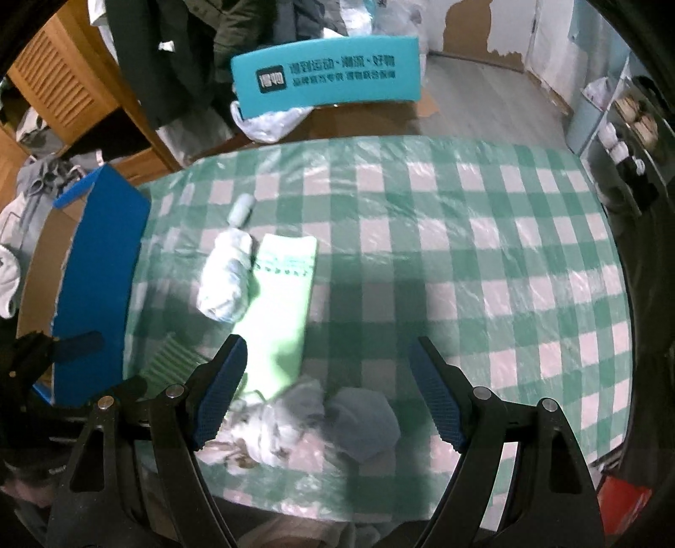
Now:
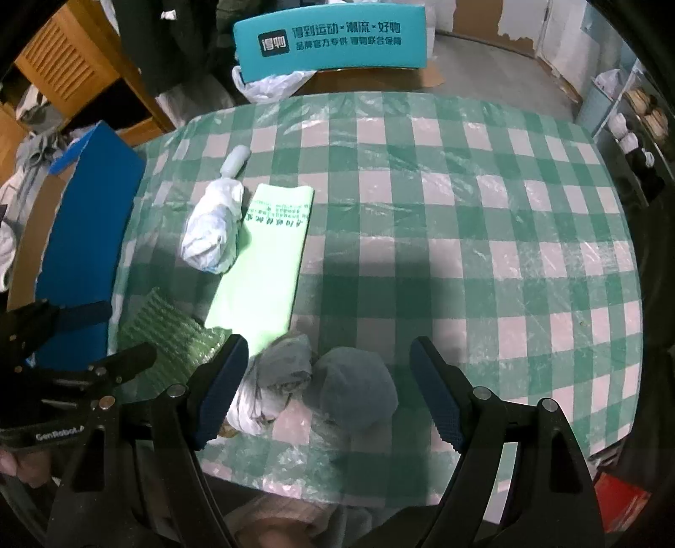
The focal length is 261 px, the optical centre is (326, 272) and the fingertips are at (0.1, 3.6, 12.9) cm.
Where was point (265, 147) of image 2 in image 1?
[269, 195]
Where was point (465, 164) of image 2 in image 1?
[459, 207]
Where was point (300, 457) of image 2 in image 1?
[315, 483]
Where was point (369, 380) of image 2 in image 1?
[374, 415]
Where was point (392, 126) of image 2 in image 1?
[389, 172]
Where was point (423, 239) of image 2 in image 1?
[420, 285]
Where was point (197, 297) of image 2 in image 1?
[212, 343]
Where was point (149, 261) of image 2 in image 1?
[163, 307]
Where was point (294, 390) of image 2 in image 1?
[310, 428]
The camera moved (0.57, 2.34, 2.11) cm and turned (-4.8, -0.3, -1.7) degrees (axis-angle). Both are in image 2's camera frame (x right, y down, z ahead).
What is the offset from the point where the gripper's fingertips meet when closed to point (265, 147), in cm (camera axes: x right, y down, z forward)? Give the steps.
Match in image 1: (269, 195)
Lens distortion: too large to triangulate
Depth ≈ 25.9 cm
Right of the camera ≈ -6.8 cm
Down from the camera ≈ -13.9 cm
Offset = (right, down, depth) − fingertips = (-6.8, -13.9, 25.9) − (0.1, 3.6, 12.9) = (-6.9, -17.5, 13.0) cm
Between the fingers? no
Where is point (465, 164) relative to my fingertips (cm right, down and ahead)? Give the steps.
Match in image 1: (459, 207)
Lens distortion: too large to triangulate
Depth ≈ 22.1 cm
Right of the camera ≈ 14.1 cm
Down from the camera ≈ -11.0 cm
Offset = (right, down, depth) − fingertips = (14.1, -11.0, 22.1) − (0.1, 3.6, 12.9) = (14.0, -14.6, 9.2) cm
Between the fingers? no
